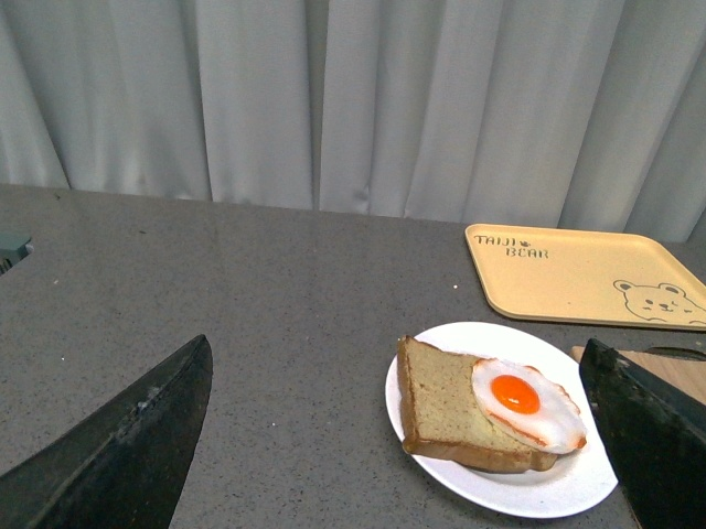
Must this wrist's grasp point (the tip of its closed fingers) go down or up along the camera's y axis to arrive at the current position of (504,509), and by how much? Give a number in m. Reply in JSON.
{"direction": "down", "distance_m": 0.150}

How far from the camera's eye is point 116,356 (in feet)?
1.45

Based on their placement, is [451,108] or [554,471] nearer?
[554,471]

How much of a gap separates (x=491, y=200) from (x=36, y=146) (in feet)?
2.45

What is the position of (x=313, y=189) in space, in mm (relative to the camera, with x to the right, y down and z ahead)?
(-64, -135, 727)

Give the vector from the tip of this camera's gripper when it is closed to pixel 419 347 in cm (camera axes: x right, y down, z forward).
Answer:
(5.2, 5.3, 30.9)

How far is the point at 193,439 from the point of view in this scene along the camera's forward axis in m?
0.09

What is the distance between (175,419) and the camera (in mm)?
80

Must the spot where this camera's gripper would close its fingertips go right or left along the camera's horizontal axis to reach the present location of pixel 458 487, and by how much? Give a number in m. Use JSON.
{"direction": "right", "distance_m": 0.067}

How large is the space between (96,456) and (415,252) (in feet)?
2.00

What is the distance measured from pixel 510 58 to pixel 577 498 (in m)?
0.53

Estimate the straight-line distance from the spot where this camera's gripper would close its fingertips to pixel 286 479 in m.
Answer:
0.29

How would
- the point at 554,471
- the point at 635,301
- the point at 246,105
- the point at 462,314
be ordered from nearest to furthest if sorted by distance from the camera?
the point at 554,471 < the point at 462,314 < the point at 635,301 < the point at 246,105

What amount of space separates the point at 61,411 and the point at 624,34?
78.1 cm

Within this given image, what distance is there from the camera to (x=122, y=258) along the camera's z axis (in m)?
0.59

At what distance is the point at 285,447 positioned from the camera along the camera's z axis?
0.36 metres

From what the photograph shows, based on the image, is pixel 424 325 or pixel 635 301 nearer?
pixel 424 325

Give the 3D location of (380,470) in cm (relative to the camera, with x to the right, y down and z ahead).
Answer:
(2.2, 16.0, 35.2)

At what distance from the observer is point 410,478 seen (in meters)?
0.35

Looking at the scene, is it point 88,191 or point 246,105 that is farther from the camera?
point 88,191

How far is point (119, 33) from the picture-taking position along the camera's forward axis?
59.5 cm

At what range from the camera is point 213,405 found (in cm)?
39.8

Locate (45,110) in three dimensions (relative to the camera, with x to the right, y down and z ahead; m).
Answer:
(-0.492, -0.257, 0.699)

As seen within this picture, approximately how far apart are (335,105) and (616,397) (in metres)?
0.60

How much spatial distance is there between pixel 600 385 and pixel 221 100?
0.67m

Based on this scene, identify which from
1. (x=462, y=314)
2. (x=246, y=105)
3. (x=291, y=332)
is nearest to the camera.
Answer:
(x=291, y=332)

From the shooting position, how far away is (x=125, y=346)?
45.4cm
